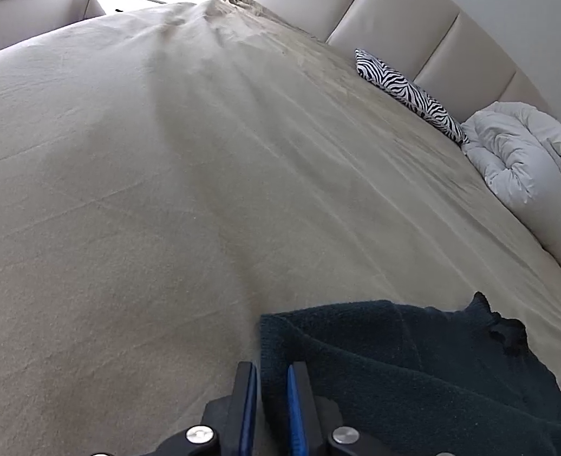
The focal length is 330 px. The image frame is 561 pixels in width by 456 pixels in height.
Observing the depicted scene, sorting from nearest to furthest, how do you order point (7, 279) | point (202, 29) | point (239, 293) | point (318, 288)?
point (7, 279), point (239, 293), point (318, 288), point (202, 29)

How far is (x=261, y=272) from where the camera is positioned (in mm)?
166

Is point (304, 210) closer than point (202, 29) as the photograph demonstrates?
Yes

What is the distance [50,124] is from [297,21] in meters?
1.497

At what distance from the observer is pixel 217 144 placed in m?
0.233

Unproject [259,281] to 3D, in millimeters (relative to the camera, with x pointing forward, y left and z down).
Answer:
(160, 10, 26)

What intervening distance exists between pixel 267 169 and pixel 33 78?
21.2 centimetres

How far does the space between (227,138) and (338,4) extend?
145.5 centimetres

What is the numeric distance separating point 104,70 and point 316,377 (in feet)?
0.962

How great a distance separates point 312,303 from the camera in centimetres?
17.0

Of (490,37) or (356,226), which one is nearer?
(356,226)

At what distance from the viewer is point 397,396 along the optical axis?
132 mm

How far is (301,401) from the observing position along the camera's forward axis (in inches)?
3.40

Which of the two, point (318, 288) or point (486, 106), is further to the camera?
point (486, 106)

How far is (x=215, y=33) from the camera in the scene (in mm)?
538

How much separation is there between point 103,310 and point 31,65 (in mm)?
252

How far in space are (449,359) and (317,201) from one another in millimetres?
150

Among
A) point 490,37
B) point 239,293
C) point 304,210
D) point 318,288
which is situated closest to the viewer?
point 239,293

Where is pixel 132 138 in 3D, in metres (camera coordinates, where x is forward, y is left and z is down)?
(0.191, 0.092, -0.060)

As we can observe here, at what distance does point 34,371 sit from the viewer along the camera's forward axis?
82 millimetres

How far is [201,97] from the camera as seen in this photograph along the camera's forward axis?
0.928ft

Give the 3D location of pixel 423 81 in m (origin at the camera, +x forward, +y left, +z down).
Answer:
(1.435, -0.707, -0.757)

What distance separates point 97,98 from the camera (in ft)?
0.676
